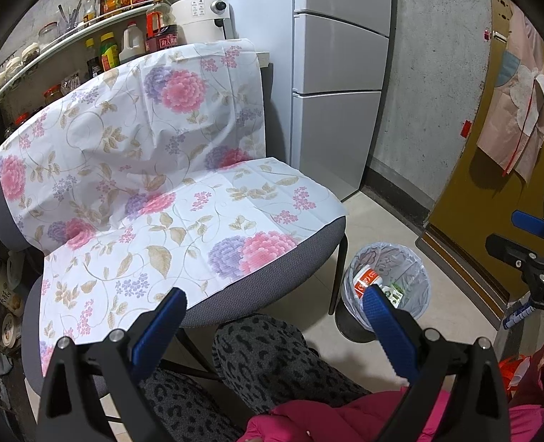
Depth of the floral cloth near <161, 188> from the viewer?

0.520 m

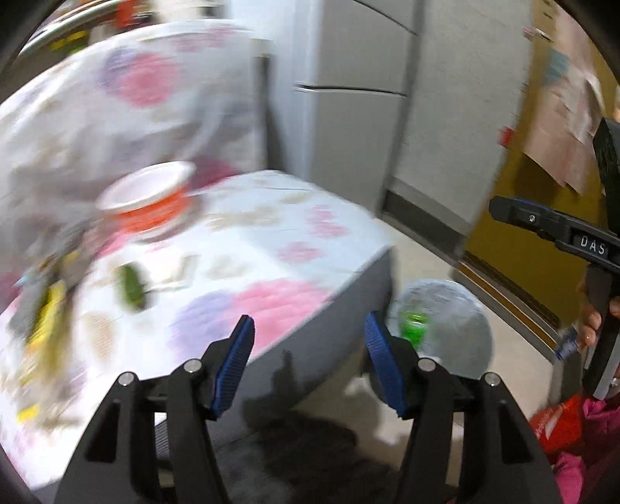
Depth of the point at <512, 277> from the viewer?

0.748 m

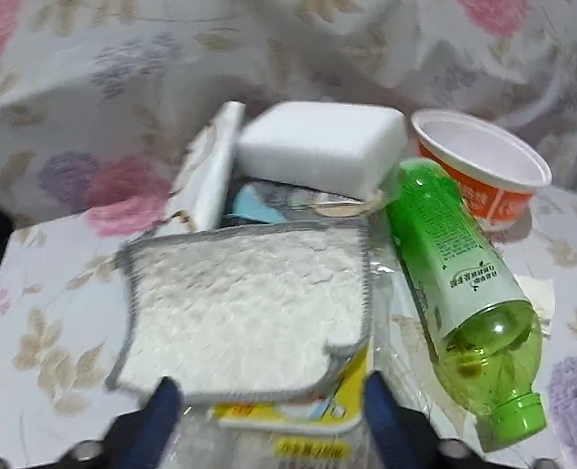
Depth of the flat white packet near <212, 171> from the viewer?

0.210 m

